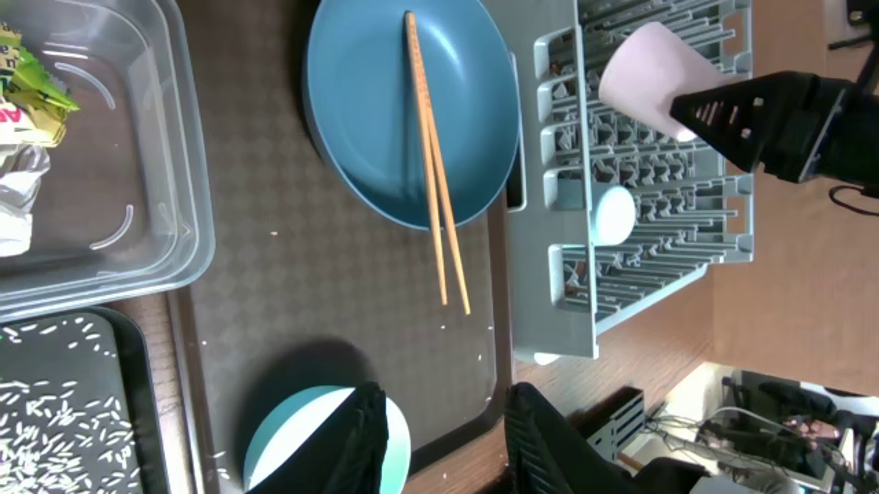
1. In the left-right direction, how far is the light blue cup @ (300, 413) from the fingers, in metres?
0.091 m to the left or so.
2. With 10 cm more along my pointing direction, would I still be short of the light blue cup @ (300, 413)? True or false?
True.
